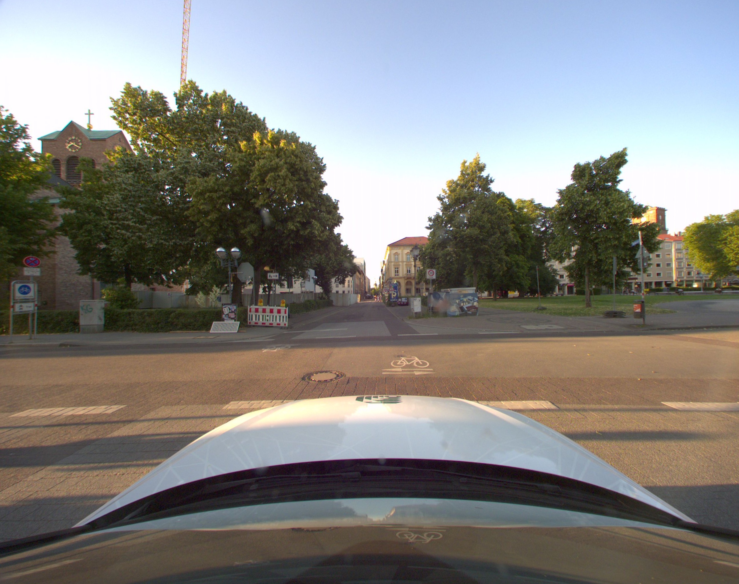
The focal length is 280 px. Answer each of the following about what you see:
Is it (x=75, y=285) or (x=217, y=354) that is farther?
(x=75, y=285)

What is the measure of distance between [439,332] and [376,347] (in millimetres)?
3775

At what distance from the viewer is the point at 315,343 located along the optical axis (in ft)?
28.6

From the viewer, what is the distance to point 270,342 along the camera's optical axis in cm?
936

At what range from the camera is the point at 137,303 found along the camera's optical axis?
17.1m

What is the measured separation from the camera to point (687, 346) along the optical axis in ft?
22.6

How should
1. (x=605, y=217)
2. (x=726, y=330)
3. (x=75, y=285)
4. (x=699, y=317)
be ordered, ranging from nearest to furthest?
(x=726, y=330) < (x=699, y=317) < (x=605, y=217) < (x=75, y=285)

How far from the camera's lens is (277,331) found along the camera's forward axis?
41.8 ft

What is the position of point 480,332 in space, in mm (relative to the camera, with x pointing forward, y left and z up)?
(10340, -3968, -1552)

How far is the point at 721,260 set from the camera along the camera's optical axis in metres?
66.9

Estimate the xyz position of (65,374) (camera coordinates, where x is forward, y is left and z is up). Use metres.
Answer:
(5.89, 6.59, -1.77)

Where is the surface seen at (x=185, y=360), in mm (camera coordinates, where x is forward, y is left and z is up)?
(6759, 4629, -1684)

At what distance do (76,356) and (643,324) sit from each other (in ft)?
63.9

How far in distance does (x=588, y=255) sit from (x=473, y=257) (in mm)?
13027

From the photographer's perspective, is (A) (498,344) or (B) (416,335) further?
(B) (416,335)

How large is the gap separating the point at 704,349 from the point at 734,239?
9694 cm

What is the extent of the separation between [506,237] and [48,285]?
6269cm

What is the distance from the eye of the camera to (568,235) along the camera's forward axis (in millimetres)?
17207

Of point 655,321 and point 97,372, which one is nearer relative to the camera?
point 97,372

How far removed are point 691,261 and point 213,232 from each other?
117806mm

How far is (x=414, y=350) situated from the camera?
7.00 metres

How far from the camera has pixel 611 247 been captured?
51.3 feet

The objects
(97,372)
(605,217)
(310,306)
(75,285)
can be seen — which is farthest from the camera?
(75,285)
